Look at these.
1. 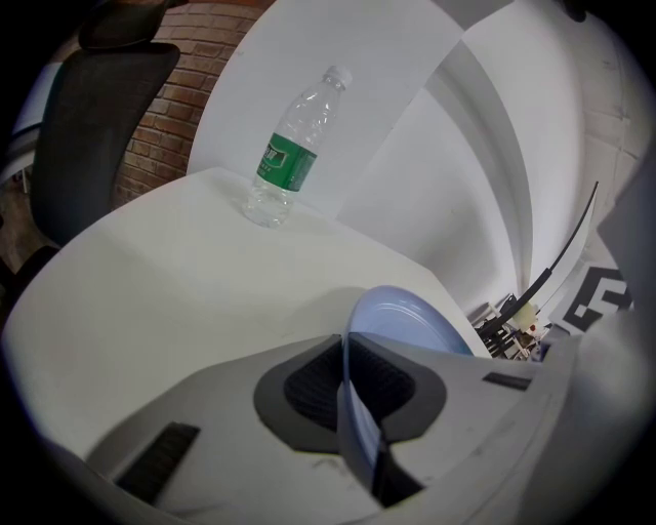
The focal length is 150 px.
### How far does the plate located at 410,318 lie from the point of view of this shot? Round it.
Looking through the camera, the plate located at 410,318 is about 20 centimetres away.

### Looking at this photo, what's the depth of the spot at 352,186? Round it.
The distance between the lens and the spot at 352,186 is 36 centimetres.

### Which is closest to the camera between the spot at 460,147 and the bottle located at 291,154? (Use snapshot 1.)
Of the spot at 460,147 and the bottle located at 291,154, the camera is closer to the bottle located at 291,154.

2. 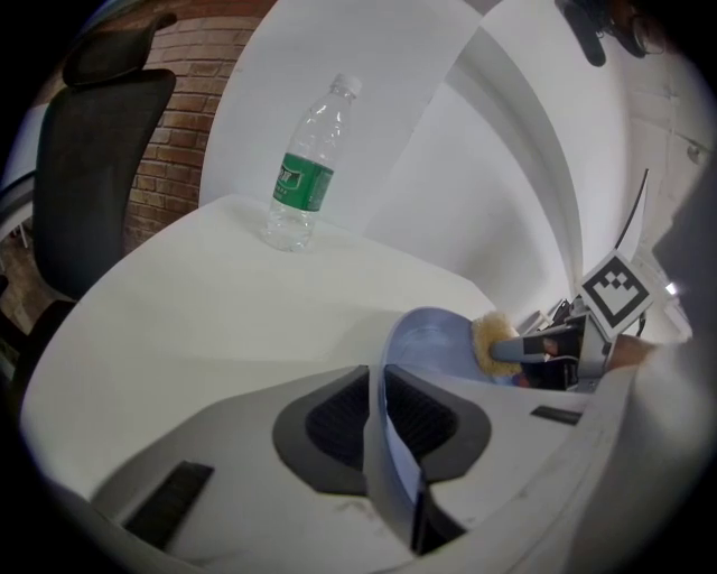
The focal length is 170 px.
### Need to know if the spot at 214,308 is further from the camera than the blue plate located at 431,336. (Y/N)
N

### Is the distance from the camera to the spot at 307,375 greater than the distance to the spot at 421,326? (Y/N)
N

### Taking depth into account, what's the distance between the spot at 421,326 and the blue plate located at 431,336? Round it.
The vector from the spot at 421,326 to the blue plate located at 431,336 has a length of 2 centimetres.

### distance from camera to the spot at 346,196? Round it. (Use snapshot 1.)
From the lens, the spot at 346,196 is about 38 centimetres away.

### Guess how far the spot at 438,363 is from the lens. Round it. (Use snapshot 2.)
From where the picture was taken, the spot at 438,363 is about 18 centimetres away.

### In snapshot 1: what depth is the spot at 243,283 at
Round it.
Along the camera's viewing axis, the spot at 243,283 is 13 centimetres out.

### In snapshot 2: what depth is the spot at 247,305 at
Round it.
The distance between the lens and the spot at 247,305 is 13 centimetres.

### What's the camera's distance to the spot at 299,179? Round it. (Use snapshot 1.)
The camera sees the spot at 299,179 at a depth of 18 centimetres.

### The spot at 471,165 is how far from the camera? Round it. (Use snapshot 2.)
The distance between the lens and the spot at 471,165 is 51 centimetres.

